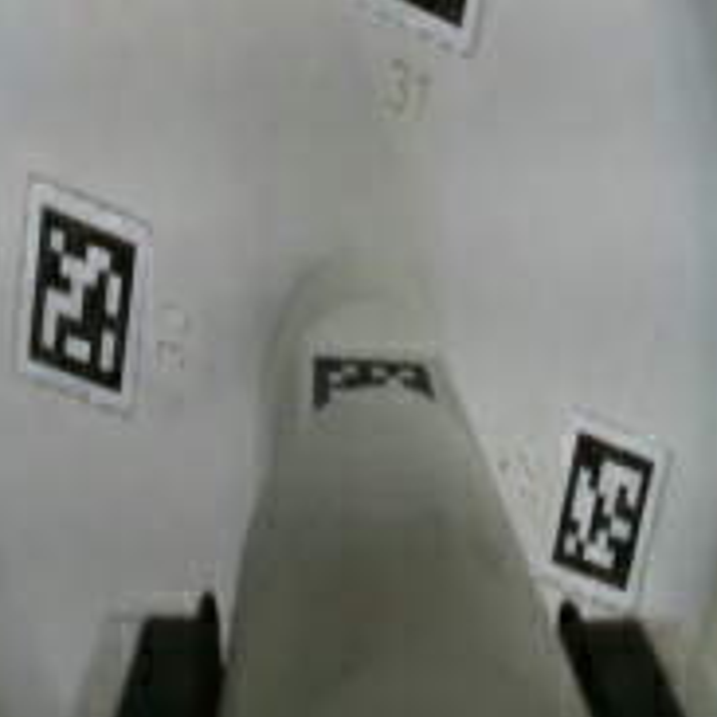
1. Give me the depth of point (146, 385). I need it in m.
0.138 metres
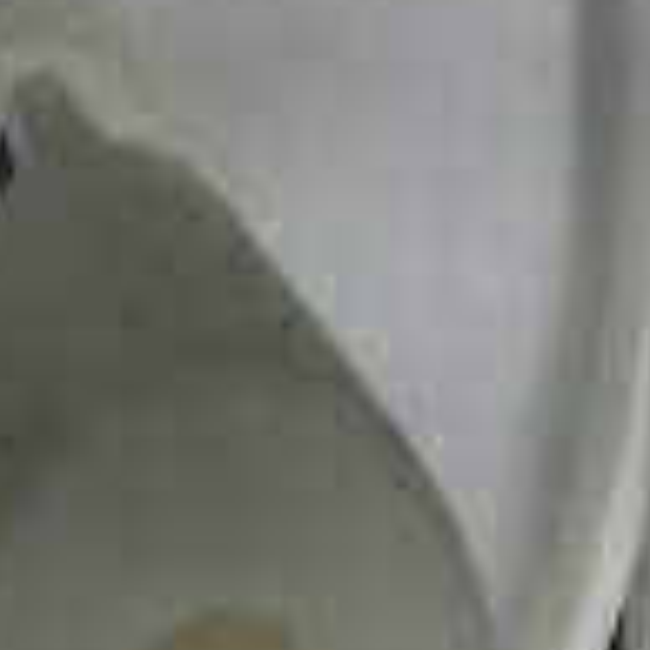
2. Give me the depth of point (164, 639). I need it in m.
0.062 metres
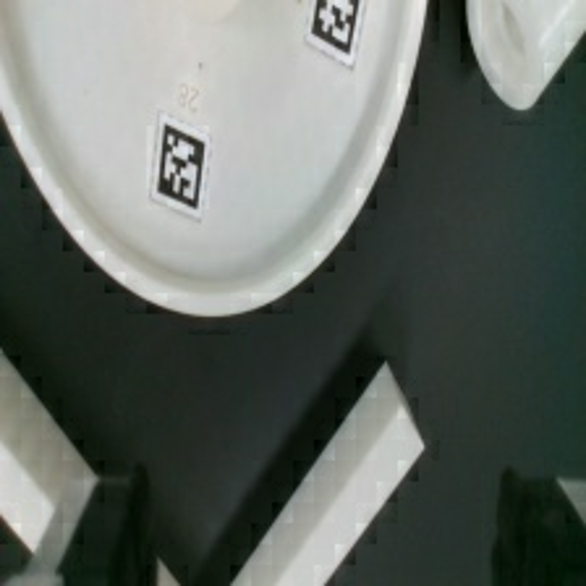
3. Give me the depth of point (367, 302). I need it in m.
0.237 metres
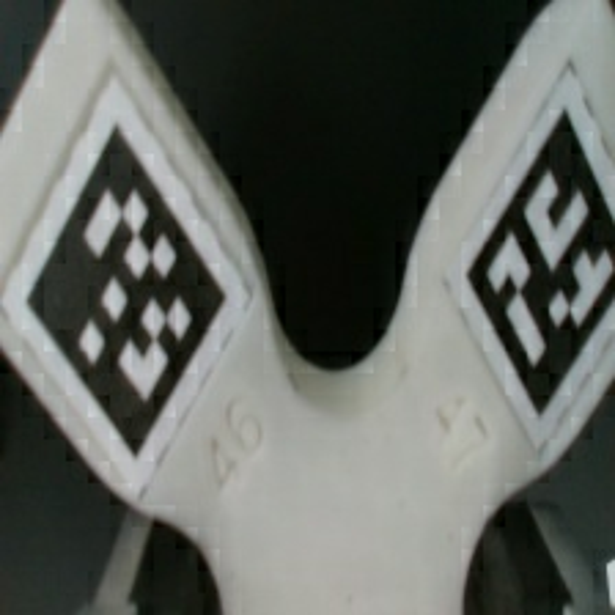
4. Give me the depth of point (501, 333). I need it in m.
0.067 metres
